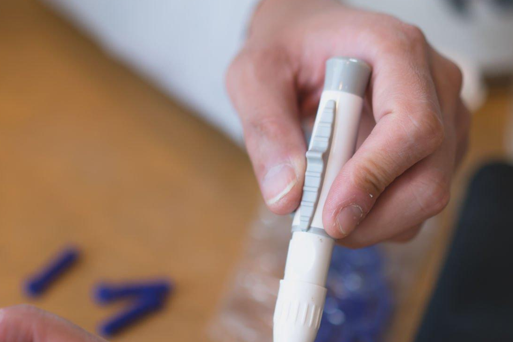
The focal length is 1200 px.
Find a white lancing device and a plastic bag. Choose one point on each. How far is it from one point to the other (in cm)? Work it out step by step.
White lancing device: at (311, 210), depth: about 38.3 cm
Plastic bag: at (343, 306), depth: about 46.9 cm
Gap across the image: about 3.8 cm
Depth gap = 46.9 - 38.3 = 8.6 cm
Distance = sqrt(gap across the image^2 + depth gap^2) = sqrt(3.8^2 + 8.6^2) = 9.4 cm
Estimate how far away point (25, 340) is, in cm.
35.9
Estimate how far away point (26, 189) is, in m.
0.521
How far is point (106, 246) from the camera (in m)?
0.498
